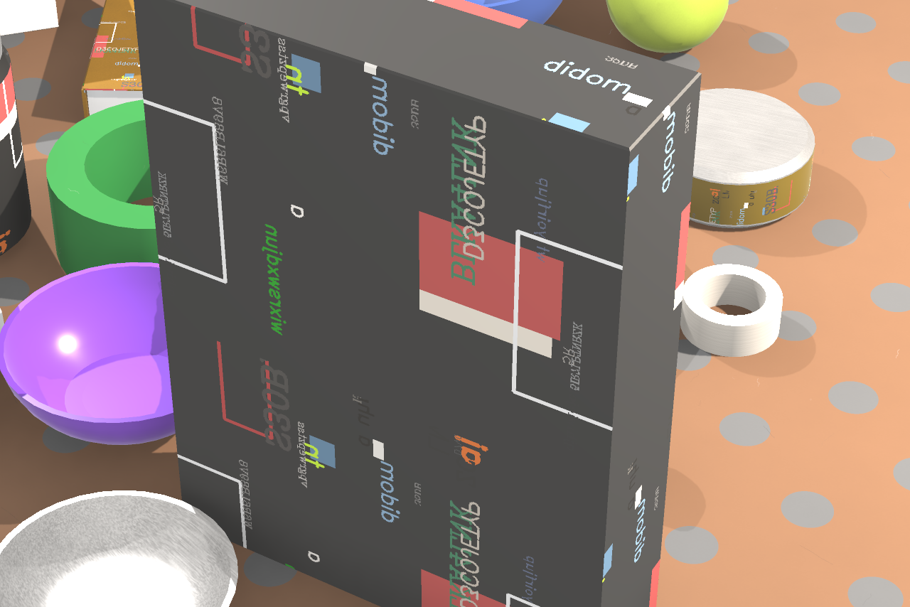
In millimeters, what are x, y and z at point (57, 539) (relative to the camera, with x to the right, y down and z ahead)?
(-170, 101, 973)

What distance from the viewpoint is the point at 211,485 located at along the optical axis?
3.192 ft

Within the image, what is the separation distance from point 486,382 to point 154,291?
28.4cm

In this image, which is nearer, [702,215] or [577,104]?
[577,104]

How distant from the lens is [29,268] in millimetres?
1140

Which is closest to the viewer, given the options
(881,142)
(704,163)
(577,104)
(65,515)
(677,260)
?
(577,104)

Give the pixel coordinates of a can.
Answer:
(748, 159)

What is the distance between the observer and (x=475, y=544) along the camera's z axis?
90.3 centimetres

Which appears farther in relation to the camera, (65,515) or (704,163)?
(704,163)

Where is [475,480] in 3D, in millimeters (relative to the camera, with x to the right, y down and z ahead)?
(8, 68, 882)

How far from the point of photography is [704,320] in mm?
1081

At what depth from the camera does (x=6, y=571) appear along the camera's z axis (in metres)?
0.952

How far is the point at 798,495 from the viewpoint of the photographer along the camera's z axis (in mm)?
1013

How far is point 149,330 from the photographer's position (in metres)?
1.085

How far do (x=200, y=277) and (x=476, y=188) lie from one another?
0.153 meters

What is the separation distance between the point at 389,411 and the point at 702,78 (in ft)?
1.499

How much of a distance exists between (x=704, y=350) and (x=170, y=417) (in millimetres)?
262

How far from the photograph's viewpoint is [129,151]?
1.165m
